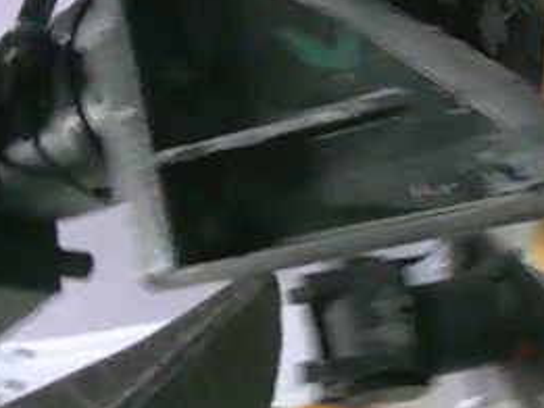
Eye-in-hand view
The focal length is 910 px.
<question>How much distance separates the camera from the surface at <99, 288>? A rough figure will do. Don't use digits.</question>
<answer>eight hundred sixty-eight millimetres</answer>
<question>Compare the depth of the surface at <36, 361> and the surface at <357, 244>. Which is farther?</question>
<answer>the surface at <36, 361></answer>
<question>If you measured straight from the surface at <36, 361> to the surface at <1, 165> with a ruler, what would you get? A rough figure will do. Don't use digits.</question>
<answer>two hundred seventy-eight millimetres</answer>
<question>Estimate the distance that separates the surface at <332, 11> and the surface at <107, 373>. A rough figure will do. Don't use digits.</question>
<answer>seventy-five millimetres</answer>
<question>Please compare the surface at <457, 273> and the surface at <332, 11> and say which is nearer to the camera.</question>
<answer>the surface at <332, 11></answer>
<question>Which is closer: the surface at <1, 165>, the surface at <107, 373>?</question>
<answer>the surface at <107, 373></answer>
